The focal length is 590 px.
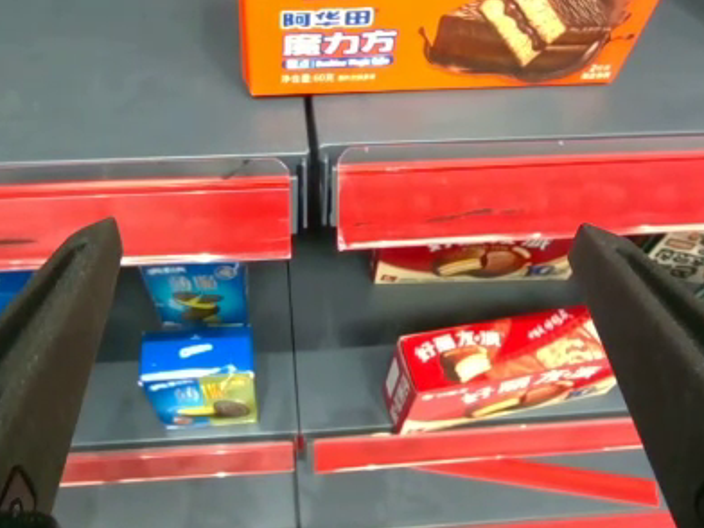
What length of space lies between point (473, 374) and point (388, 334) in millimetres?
148

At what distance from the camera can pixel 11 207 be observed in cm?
25.0

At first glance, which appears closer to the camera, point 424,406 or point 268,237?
point 268,237

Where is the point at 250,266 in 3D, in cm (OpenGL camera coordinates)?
(-12.3, -0.3, -69.5)

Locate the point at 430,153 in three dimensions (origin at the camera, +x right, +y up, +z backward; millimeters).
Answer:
(36, 52, -276)

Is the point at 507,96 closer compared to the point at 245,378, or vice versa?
the point at 507,96

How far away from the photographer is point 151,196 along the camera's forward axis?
262 millimetres

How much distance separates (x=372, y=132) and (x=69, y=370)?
207mm

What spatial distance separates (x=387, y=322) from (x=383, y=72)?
42.9 cm

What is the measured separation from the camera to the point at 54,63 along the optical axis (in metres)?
0.29

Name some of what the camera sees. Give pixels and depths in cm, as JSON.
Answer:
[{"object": "orange box", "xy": [455, 17], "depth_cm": 25.5}]

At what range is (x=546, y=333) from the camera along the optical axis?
0.56 meters

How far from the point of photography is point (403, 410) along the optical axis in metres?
0.57

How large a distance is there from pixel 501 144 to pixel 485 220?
35mm

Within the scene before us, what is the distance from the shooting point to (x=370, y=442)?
0.60 metres

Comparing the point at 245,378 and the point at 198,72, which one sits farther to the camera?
the point at 245,378

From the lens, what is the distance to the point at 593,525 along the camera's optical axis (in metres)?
0.98

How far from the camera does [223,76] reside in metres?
0.30
